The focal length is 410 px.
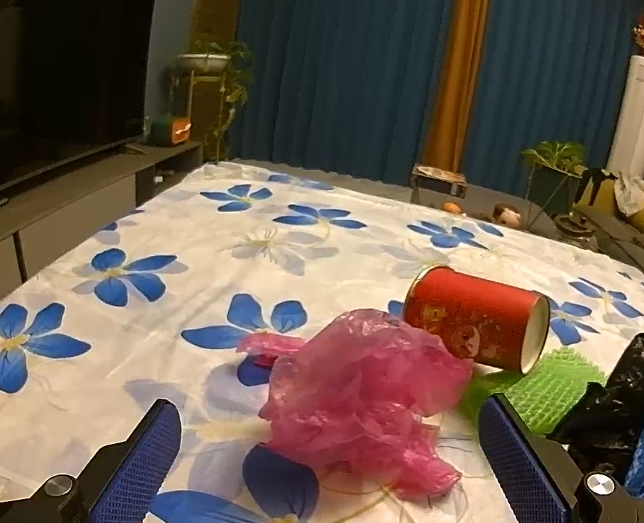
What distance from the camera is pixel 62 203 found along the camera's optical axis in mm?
1159

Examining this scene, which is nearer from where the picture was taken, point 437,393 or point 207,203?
point 437,393

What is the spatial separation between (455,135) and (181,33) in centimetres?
220.5

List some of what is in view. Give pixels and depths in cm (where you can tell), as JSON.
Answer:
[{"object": "red paper cup", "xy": [475, 325], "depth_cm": 23.2}, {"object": "black bag", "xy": [615, 405], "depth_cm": 17.4}, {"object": "flowered tablecloth", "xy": [149, 298], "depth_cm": 30.5}, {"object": "crumpled pink plastic bag", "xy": [362, 398], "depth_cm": 15.9}, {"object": "green foam net", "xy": [555, 385]}]

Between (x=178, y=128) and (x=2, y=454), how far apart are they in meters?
2.067

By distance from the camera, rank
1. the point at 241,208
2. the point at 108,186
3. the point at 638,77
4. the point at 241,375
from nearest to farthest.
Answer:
1. the point at 241,375
2. the point at 241,208
3. the point at 108,186
4. the point at 638,77

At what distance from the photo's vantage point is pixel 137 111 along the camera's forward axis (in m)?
1.774

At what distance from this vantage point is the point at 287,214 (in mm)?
499

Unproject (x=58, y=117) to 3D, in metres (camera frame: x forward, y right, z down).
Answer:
(1.283, -1.031, -0.591)

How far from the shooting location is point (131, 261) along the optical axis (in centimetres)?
35.4

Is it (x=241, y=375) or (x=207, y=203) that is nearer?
(x=241, y=375)

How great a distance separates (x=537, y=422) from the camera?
19.5 centimetres

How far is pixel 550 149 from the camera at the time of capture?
50.84 inches

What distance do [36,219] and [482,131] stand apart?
3099mm

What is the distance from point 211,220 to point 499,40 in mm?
3231

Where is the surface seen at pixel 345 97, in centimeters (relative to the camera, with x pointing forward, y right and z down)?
(313.8, 18.6, -135.0)

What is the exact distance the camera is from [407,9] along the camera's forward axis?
2748 millimetres

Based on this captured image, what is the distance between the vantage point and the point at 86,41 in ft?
4.166
